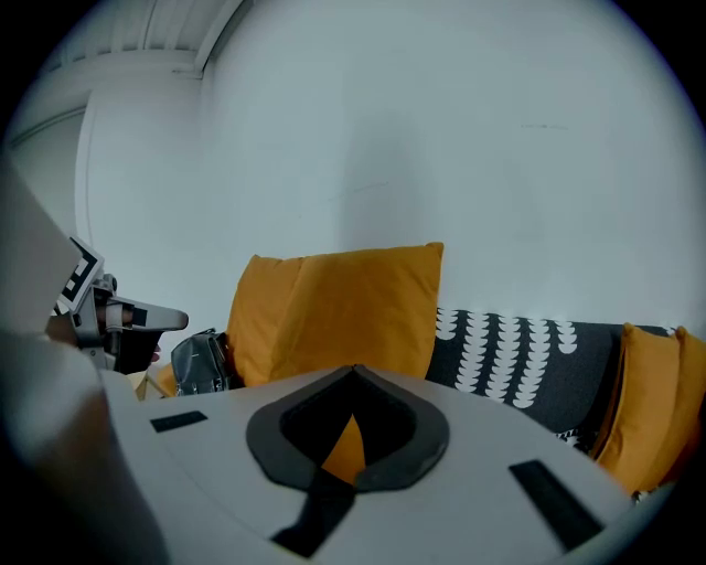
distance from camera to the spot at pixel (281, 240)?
59.2 cm
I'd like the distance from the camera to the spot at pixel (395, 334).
26.7 cm
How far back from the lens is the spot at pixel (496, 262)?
26.5 cm
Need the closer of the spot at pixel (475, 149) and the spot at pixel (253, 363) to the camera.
the spot at pixel (475, 149)
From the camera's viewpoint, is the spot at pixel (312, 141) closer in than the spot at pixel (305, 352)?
no
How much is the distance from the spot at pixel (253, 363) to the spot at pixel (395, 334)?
46.4 cm
